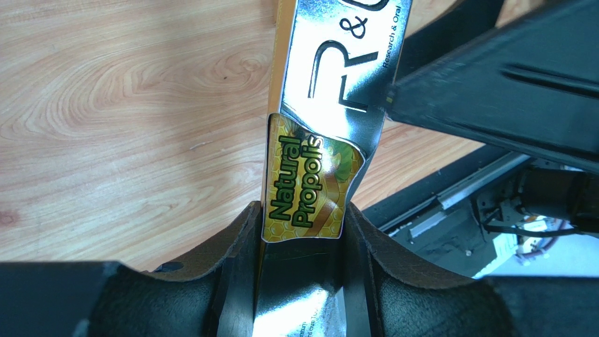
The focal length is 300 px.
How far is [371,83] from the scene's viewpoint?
10.4cm

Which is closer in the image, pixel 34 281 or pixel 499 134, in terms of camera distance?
pixel 34 281

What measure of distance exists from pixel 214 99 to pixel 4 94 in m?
0.130

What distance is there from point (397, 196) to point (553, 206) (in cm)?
20.4

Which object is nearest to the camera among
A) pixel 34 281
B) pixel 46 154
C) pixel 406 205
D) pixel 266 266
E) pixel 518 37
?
pixel 34 281

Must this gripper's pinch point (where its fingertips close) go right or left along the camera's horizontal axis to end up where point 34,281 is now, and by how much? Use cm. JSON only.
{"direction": "left", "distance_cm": 2.8}

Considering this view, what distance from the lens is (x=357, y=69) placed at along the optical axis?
0.102 m

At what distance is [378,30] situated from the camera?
9.9 centimetres

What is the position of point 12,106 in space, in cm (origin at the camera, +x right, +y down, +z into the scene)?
(-18.7, -4.1, 19.3)

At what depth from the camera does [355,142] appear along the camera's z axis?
0.357ft

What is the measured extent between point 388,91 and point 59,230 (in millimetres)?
235

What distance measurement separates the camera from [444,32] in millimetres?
177

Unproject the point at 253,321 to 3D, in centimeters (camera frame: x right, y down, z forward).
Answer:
(-1.8, 5.3, 10.7)

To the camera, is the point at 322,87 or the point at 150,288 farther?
the point at 322,87

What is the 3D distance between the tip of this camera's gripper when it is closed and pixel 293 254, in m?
0.035

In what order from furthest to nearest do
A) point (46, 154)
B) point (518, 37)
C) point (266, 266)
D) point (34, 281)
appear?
point (46, 154) → point (266, 266) → point (518, 37) → point (34, 281)

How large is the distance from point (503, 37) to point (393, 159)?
238 mm

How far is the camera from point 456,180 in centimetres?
37.3

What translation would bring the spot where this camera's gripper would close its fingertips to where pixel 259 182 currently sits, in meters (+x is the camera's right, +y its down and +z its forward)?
(-0.038, -0.009, 0.117)

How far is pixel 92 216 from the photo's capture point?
0.711 ft

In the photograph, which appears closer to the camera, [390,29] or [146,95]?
[390,29]

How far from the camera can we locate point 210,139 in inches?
9.68

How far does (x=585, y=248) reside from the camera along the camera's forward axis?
1.643 ft

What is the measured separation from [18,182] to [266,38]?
0.206 metres

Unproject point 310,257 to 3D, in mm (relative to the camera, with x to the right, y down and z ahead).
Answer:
(2, 33, 118)

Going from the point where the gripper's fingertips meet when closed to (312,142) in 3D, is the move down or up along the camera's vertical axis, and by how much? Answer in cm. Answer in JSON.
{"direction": "up", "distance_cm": 2.9}
